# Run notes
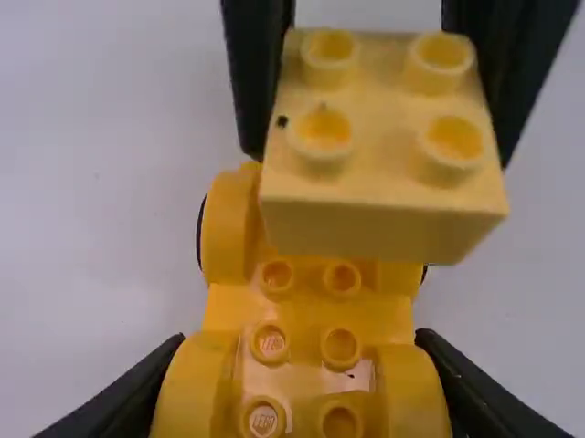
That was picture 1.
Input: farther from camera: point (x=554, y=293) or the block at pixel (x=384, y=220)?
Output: point (x=554, y=293)
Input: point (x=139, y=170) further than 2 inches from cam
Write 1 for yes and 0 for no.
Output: 1
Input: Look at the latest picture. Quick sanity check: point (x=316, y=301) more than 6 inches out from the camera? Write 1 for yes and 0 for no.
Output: 0
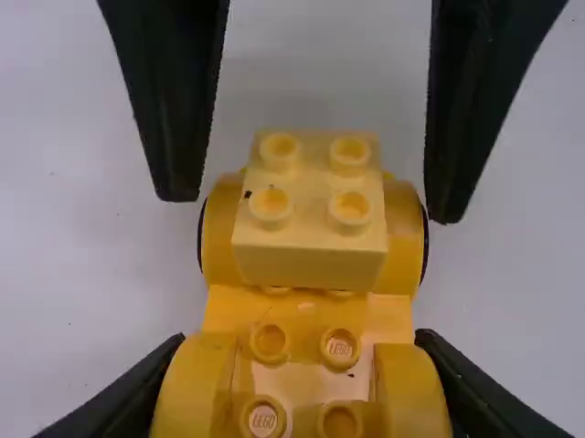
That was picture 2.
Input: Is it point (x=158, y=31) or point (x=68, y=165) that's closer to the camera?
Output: point (x=158, y=31)
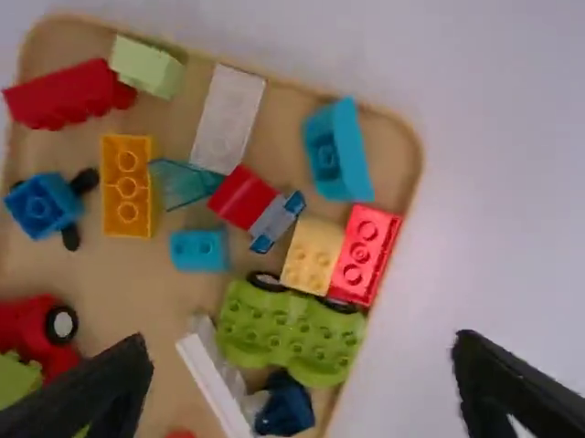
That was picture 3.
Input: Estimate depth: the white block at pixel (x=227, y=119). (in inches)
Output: roughly 9.0 inches
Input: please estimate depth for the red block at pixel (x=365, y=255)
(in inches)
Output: roughly 9.5 inches
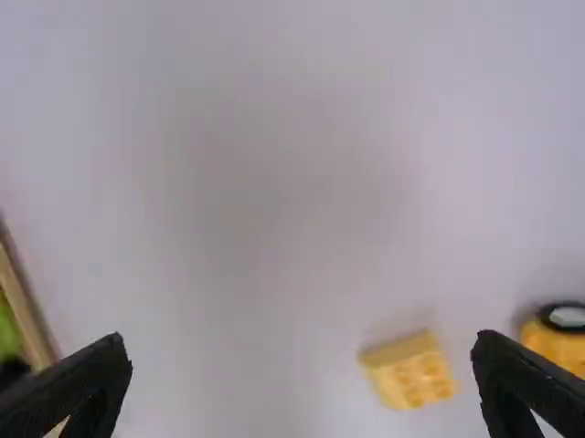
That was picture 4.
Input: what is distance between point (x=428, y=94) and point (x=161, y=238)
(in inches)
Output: roughly 6.7 inches
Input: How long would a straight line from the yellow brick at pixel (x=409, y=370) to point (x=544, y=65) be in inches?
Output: roughly 6.7 inches
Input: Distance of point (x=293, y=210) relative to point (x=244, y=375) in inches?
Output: roughly 4.7 inches
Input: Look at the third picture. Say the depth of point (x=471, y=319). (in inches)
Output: roughly 10.4 inches
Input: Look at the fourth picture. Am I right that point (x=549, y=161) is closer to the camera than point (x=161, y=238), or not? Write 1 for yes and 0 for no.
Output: 1
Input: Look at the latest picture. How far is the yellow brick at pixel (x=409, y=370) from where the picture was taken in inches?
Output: roughly 7.7 inches
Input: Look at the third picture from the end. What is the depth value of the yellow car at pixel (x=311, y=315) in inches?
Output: roughly 3.3 inches
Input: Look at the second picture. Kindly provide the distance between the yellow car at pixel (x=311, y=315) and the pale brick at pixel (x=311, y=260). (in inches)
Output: roughly 0.6 inches
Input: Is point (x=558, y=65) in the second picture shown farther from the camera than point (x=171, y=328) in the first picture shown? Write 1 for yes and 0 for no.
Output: 1
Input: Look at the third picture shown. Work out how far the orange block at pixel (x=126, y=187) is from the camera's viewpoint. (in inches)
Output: roughly 9.1 inches
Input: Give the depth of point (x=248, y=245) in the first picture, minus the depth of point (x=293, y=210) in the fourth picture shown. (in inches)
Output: -4.5 inches
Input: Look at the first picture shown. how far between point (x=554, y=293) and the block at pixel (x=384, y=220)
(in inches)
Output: roughly 3.5 inches
